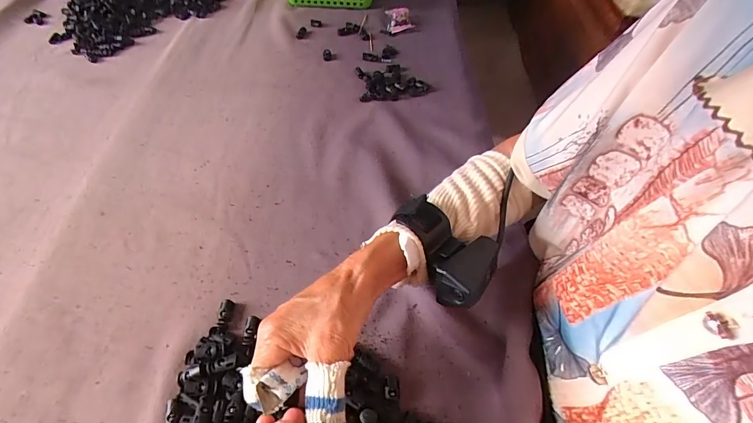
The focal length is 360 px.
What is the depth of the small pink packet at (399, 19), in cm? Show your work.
Opposite edges: (386, 31), (413, 23)
Real size ≈ 5.2 cm
Size in pixels = sqrt((413 - 386)^2 + (31 - 23)^2) = 28 px
Depth = focal length * real size / size in pixels = 360 * 5.2 / 28 = 66.9 cm
